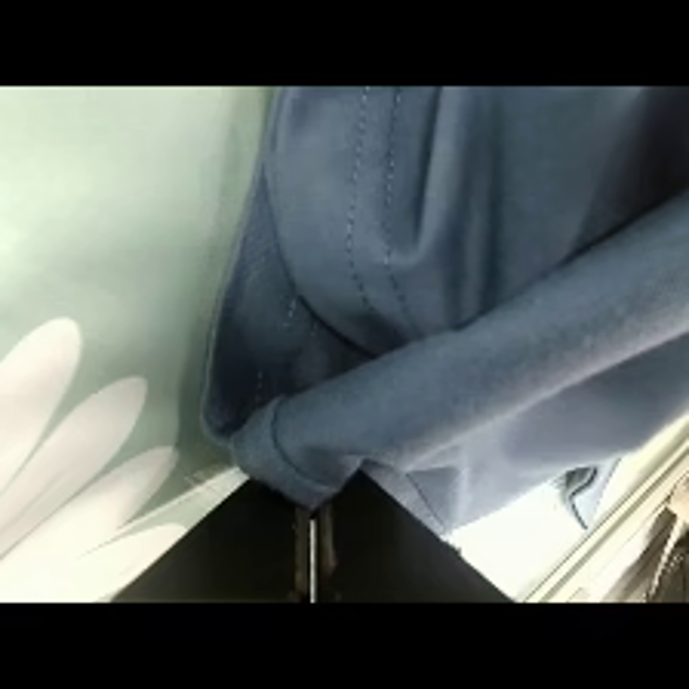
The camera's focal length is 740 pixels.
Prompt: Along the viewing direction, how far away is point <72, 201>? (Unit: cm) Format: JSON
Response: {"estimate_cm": 10.8}

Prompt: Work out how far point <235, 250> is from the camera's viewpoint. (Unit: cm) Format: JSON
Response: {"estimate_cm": 13.1}

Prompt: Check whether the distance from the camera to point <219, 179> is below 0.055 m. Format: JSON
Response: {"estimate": false}

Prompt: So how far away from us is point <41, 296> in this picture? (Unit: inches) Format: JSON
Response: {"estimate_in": 4.4}

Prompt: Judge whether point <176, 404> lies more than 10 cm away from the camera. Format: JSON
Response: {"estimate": true}

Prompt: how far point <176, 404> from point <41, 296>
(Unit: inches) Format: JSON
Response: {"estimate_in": 1.4}

